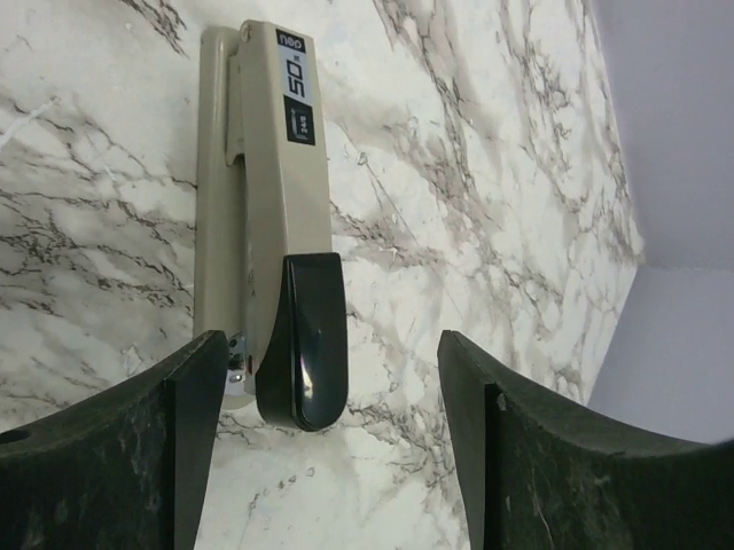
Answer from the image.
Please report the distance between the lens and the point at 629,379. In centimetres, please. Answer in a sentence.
The point at 629,379 is at a depth of 61.2 centimetres.

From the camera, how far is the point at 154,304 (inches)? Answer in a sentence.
In camera coordinates, the point at 154,304 has a depth of 7.3 inches.

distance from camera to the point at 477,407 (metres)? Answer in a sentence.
Measured from the camera, the point at 477,407 is 0.105 metres away.

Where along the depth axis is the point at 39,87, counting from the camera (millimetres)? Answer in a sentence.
The range from the camera to the point at 39,87 is 150 millimetres.

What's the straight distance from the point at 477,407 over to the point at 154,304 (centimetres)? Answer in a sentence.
The straight-line distance between the point at 477,407 and the point at 154,304 is 13.3 centimetres.

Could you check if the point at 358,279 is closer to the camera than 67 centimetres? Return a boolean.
True

